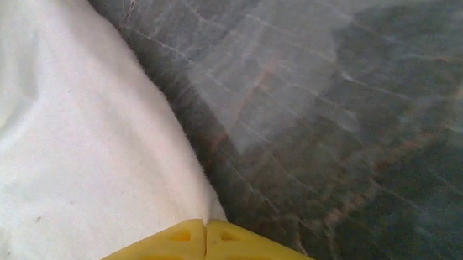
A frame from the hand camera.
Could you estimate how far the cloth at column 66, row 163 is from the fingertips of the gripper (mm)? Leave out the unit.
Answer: 63
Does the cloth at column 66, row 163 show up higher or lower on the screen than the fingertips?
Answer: higher
